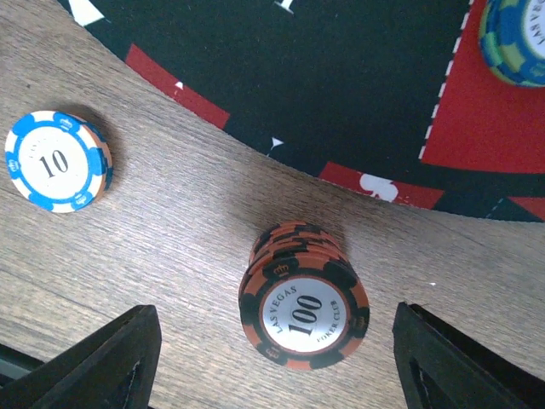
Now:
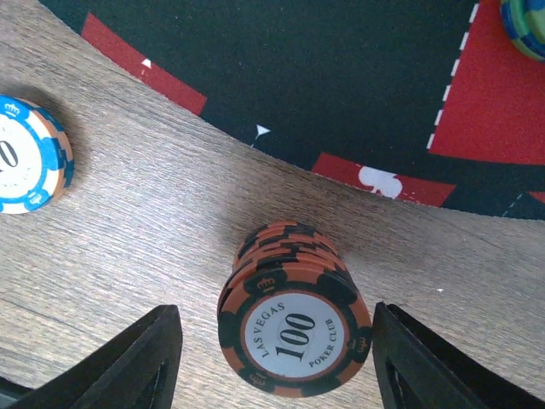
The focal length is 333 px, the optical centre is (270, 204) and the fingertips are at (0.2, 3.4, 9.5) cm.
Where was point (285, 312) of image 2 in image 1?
[297, 294]
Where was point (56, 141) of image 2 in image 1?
[101, 150]
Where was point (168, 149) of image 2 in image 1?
[194, 158]
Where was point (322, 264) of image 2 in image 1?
[328, 254]
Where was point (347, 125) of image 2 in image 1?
[350, 138]
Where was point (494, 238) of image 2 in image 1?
[480, 237]
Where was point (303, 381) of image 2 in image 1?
[311, 355]
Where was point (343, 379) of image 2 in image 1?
[345, 353]
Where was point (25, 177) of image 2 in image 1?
[74, 181]
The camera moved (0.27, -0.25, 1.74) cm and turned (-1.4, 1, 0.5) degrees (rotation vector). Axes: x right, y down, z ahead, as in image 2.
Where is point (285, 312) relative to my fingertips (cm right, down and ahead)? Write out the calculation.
Match in image 1: (297, 294)
Lens distortion: small
Without the rotation = (297, 294) rotated by (1.4, -1, -0.5) degrees = (292, 285)
Parallax in y = 285 - 312 = -27 px
Pixels from centre = 285 - 204 = 81 px
Depth = (focal length * move down - pixels from centre * move ahead) / parallax = (333 * (-0.25) - 81 * 1.74) / (-27) = (-83.25 - 140.94) / (-27) = -224.19 / (-27) = 8.3 cm
Right of the camera = (x - centre x) * depth / focal length = (285 - 270) * 8.3 / 333 = 0.4 cm
Down from the camera = (y - centre y) * depth / focal length = (312 - 204) * 8.3 / 333 = 2.7 cm
Offset = (right, down, depth) - fingertips = (0.4, 2.7, 8.3) - (0.2, 3.4, 9.5) = (0.2, -0.7, -1.2) cm
Would the fingertips close on that exact spot? maybe
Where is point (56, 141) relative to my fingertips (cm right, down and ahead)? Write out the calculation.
Match in image 1: (101, 150)
Lens distortion: small
Without the rotation = (101, 150) rotated by (1.4, -1, -0.5) degrees = (92, 143)
Parallax in x = 92 - 56 = 36 px
Pixels from centre = 92 - 270 = -178 px
Depth = (focal length * move right - pixels from centre * move ahead) / parallax = (333 * 0.27 - (-178) * 1.74) / 36 = (89.91 - (-309.72)) / 36 = 399.63 / 36 = 11.1 cm
Right of the camera = (x - centre x) * depth / focal length = (56 - 270) * 11.1 / 333 = -7.1 cm
Down from the camera = (y - centre y) * depth / focal length = (141 - 204) * 11.1 / 333 = -2.1 cm
Offset = (right, down, depth) - fingertips = (-7.1, -2.1, 11.1) - (0.2, 3.4, 9.5) = (-7.3, -5.5, 1.6) cm
Would the fingertips close on that exact spot? no
